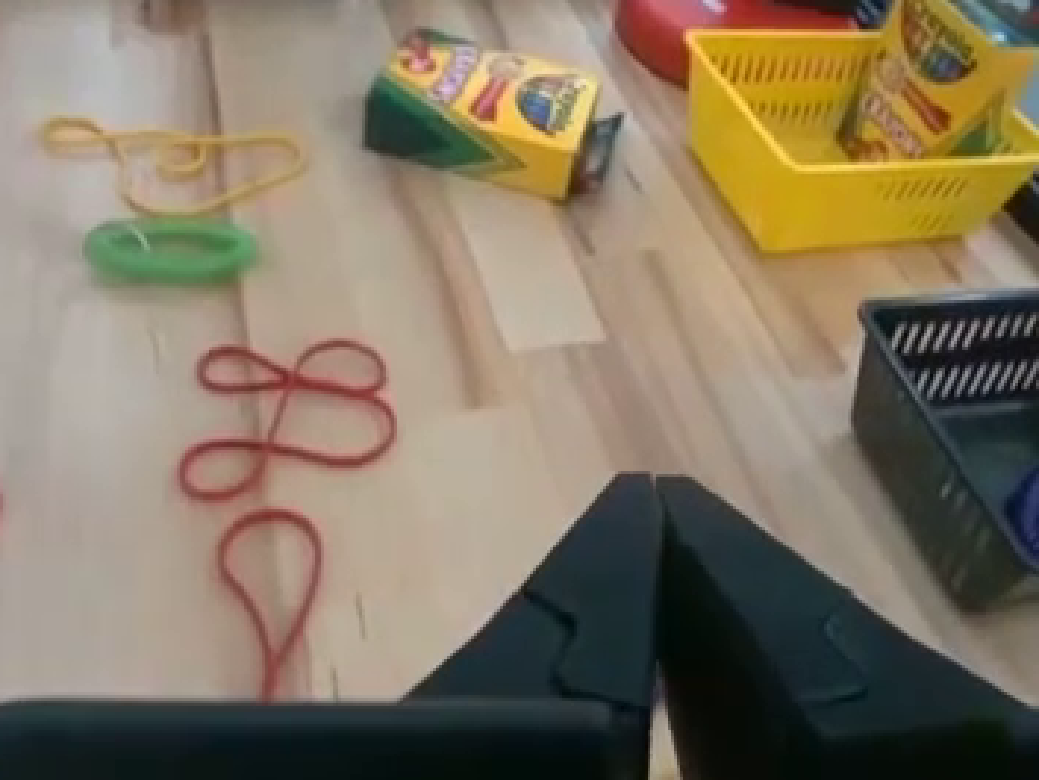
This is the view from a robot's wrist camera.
Seen from the camera, the yellow-and-green crayon box at (478, 110) lies at a depth of 42.9 centimetres.
A ruler laid along the yellow-and-green crayon box at (478, 110) would read about 11.3 centimetres.
The yellow bin lies at roughly 40.9 centimetres from the camera.
